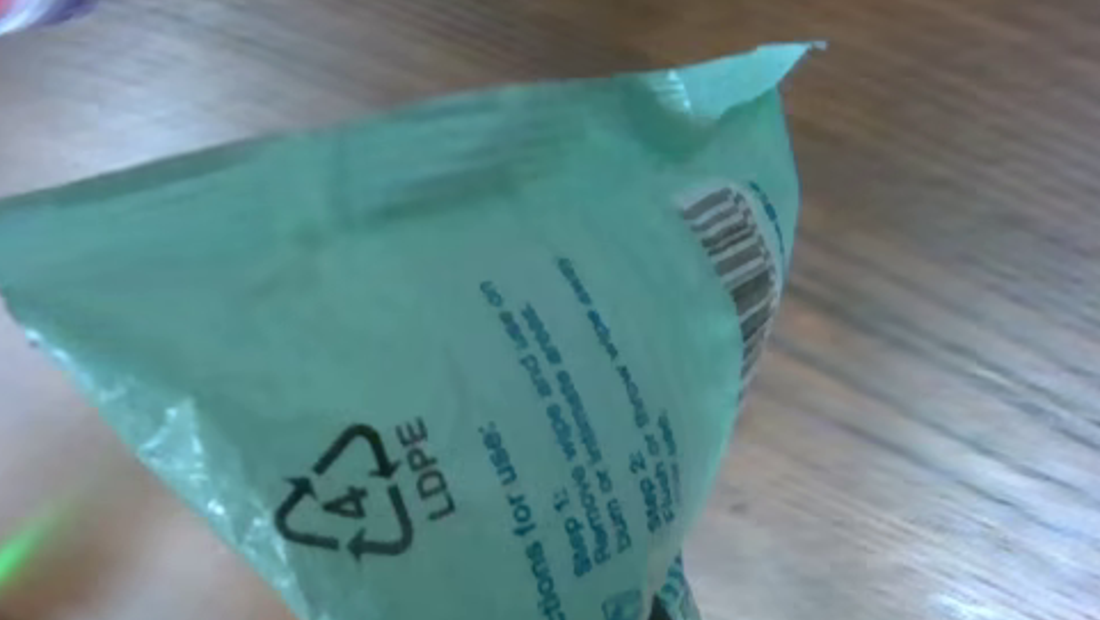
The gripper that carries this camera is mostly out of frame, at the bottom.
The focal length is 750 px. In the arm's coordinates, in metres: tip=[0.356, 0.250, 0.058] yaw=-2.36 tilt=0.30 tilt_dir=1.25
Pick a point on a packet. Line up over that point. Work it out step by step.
Packet: pixel (403, 321)
Going straight down, the gripper lands at: (619, 345)
Gap right in the image ≈ -0.005 m
Gap up in the image ≈ 0.050 m
Image right, in the arm's axes = (cos(yaw), sin(yaw)) = (cos(-2.36), sin(-2.36)) = (-0.710, -0.704)
Image up, in the arm's axes = (-sin(yaw), cos(yaw)) = (0.704, -0.710)
Move = gap right · image right + gap up · image up = -0.005 · (-0.710, -0.704) + 0.050 · (0.704, -0.710) = (0.039, -0.032) m
Goal = tip + move = (0.356, 0.250) + (0.039, -0.032) = (0.395, 0.218) m
Distance to move = √(0.039² + (-0.032)²) = 0.050 m
Lined up before the move (within 0.02 m)? 0.050 ≥ 0.02, so no
